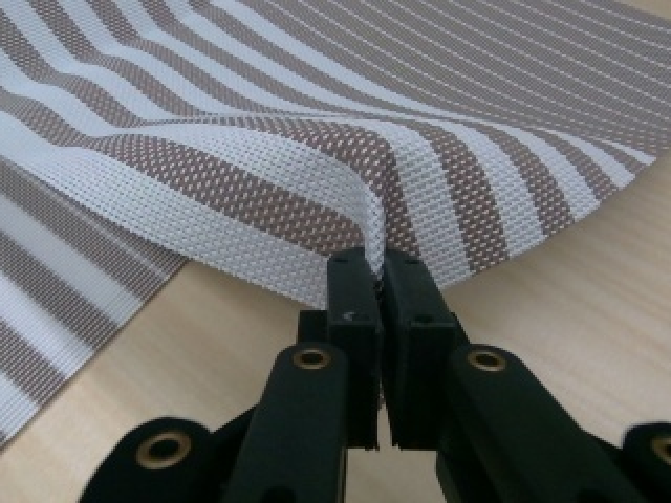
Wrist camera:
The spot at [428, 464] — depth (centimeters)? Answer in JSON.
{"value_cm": 14.0}

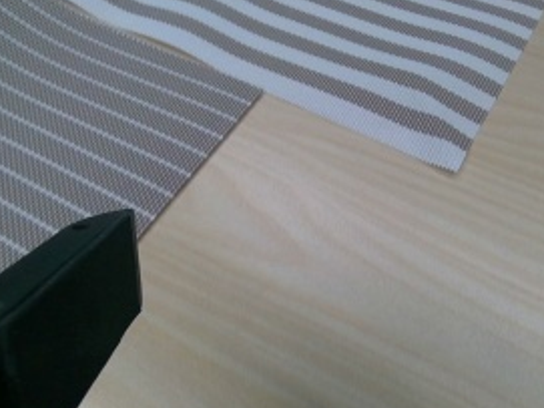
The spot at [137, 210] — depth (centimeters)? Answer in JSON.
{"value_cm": 19.5}

